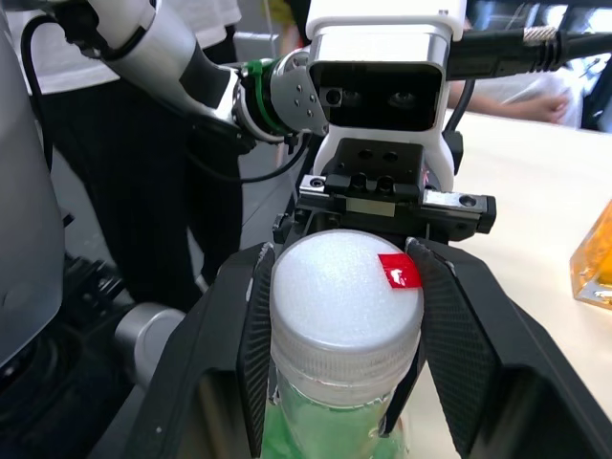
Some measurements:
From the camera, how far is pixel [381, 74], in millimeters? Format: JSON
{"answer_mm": 108}
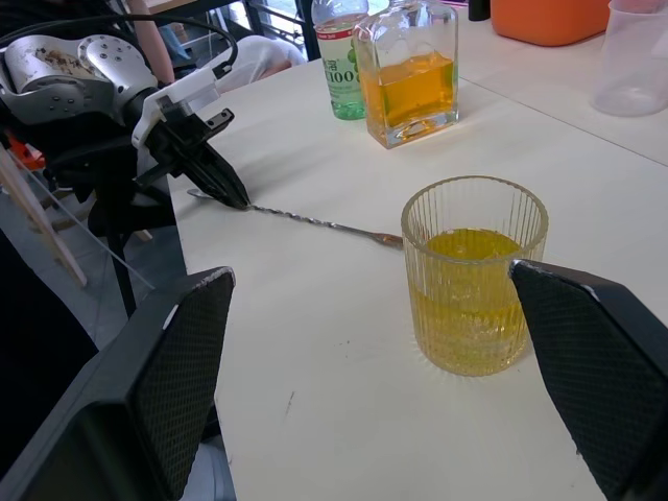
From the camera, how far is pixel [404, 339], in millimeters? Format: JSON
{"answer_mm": 265}
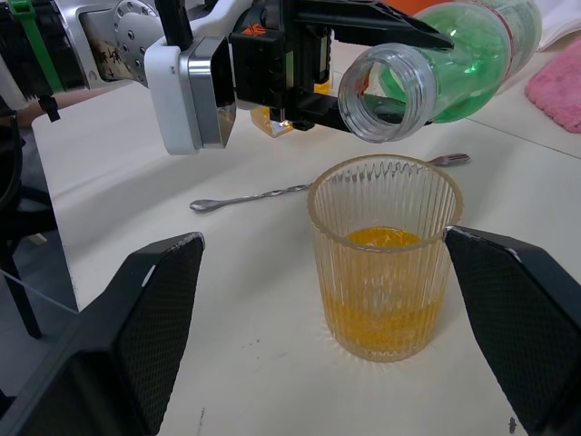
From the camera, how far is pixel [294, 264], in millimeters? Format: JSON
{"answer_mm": 261}
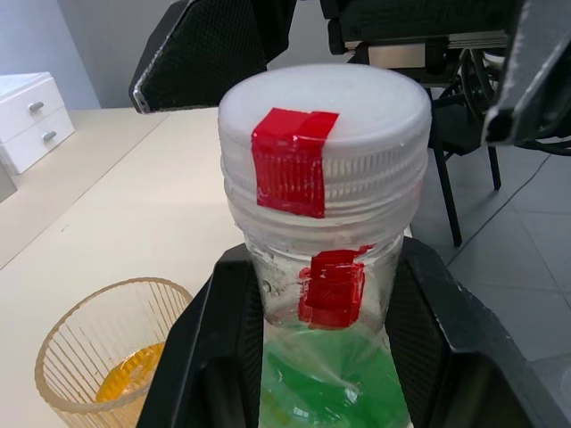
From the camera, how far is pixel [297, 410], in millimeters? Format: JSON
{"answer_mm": 94}
